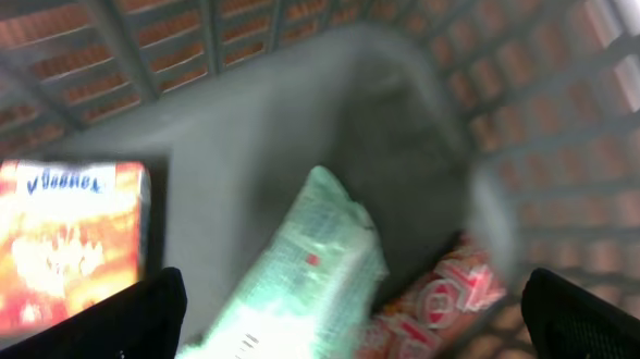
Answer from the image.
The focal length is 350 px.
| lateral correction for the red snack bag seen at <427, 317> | right |
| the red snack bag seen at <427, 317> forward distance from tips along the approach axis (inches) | 3 |
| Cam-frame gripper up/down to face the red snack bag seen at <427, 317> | down |
